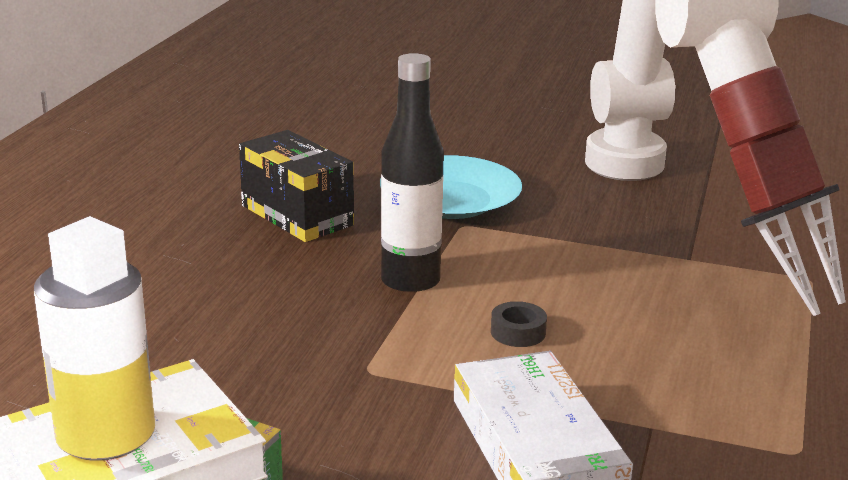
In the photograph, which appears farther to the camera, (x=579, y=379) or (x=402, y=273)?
(x=402, y=273)

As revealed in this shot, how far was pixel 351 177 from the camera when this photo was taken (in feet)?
4.329

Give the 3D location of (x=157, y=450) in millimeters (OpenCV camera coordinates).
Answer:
(-177, 140, 817)

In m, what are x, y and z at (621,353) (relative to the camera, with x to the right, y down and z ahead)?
(0.180, 0.104, 1.121)

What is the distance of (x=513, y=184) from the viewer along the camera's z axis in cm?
140.9

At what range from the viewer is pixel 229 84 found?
1747 millimetres

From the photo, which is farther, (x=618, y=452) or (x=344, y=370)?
(x=344, y=370)

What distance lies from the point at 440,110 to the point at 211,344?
0.650 metres

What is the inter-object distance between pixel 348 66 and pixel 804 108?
8.179ft

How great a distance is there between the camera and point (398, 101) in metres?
1.152

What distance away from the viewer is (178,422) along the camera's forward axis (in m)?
0.846

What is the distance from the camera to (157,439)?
2.717 ft

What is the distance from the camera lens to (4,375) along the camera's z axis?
106.9 centimetres

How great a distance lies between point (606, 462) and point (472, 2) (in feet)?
4.483

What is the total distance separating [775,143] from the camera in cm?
103.0

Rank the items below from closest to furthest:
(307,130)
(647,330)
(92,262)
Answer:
1. (92,262)
2. (647,330)
3. (307,130)

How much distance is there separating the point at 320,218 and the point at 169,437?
20.02 inches
